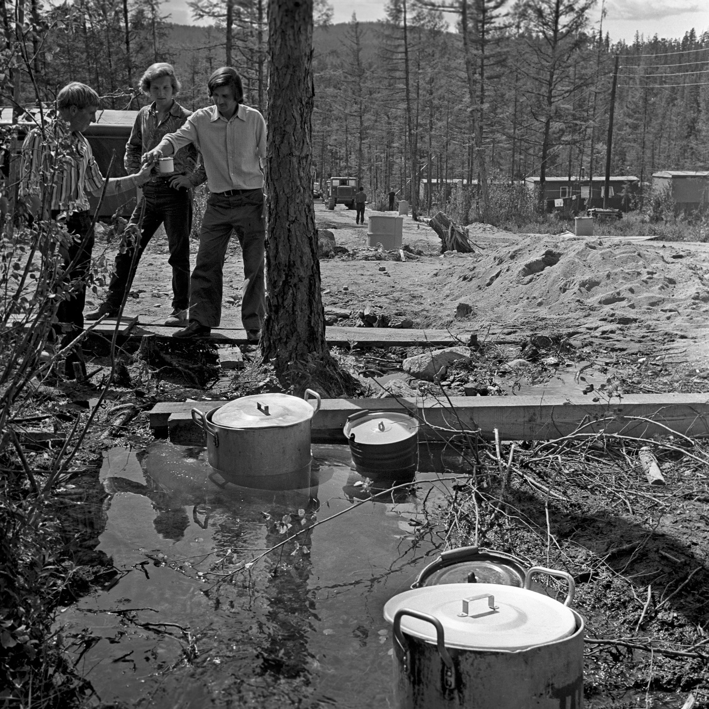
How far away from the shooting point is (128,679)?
2.38 m

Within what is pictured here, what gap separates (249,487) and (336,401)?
106cm

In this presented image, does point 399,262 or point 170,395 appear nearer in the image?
point 170,395

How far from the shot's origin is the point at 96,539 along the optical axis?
3.36 metres

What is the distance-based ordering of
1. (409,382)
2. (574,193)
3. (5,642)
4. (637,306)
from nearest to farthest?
(5,642) → (409,382) → (637,306) → (574,193)

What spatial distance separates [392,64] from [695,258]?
42407 mm

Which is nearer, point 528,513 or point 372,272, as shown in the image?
point 528,513

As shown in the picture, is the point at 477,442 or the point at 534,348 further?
the point at 534,348

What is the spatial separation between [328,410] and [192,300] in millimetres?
2078

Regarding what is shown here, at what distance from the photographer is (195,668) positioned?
2424mm

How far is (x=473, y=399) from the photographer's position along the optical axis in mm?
4770

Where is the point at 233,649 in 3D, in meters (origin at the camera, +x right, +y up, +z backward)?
(-0.40, -0.99, -2.53)

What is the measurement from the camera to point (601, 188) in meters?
59.1

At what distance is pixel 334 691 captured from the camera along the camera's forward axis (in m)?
2.34

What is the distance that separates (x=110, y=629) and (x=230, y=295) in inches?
270

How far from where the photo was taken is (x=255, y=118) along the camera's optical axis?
5840 mm

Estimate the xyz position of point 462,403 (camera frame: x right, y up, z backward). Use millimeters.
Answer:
(668, -304, -4652)

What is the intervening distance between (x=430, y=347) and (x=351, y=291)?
12.4ft

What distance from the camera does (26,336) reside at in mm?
2490

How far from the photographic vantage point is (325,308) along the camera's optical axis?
8.77 m

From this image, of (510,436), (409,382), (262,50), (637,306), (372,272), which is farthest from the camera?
(262,50)

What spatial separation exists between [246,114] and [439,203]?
4294 cm

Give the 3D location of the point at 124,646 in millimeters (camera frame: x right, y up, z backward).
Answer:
(-775, -984, -2543)
